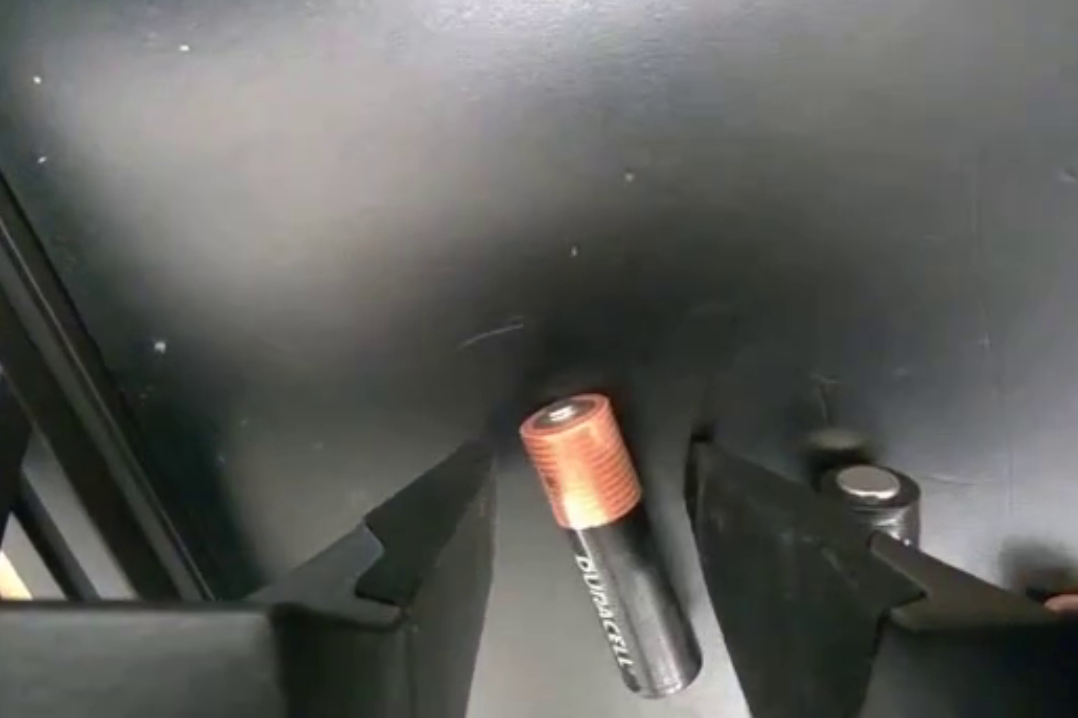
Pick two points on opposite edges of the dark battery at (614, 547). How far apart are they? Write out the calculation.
Actual size ≈ 1.2 cm
Edges: (577, 561), (651, 534)
Size in the image = √((651 - 577)² + (561 - 534)²) = 79 px
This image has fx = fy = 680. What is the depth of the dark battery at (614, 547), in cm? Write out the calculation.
Depth = focal length × actual size / size in the image = 680 × 1.2 / 79 = 10.3 cm
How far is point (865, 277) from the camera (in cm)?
9.7
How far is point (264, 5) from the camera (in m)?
0.095
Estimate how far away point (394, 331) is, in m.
0.111
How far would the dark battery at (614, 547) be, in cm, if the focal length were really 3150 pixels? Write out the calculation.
Depth = focal length × actual size / size in the image = 3150 × 1.2 / 79 = 47.8 cm
